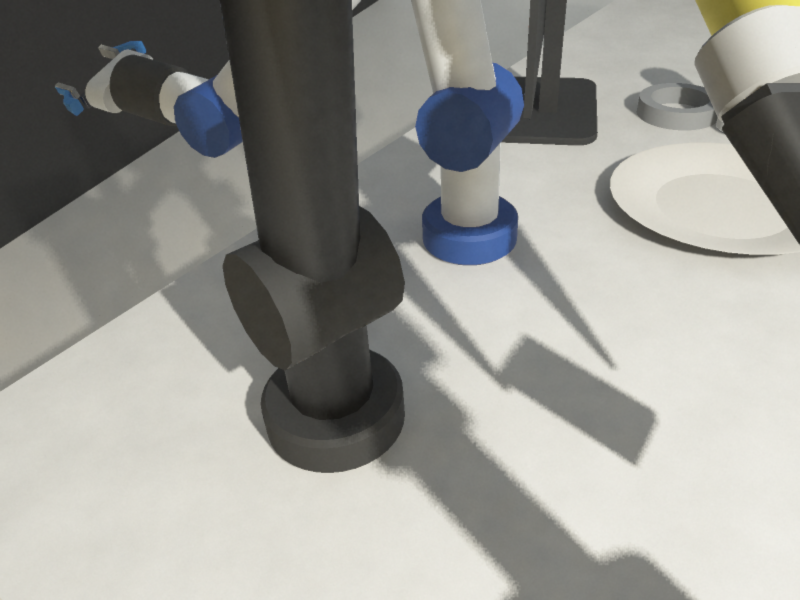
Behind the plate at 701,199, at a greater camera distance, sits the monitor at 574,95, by 236 mm.
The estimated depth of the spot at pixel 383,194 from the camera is 811 mm.
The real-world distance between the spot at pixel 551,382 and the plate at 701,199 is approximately 343 mm.
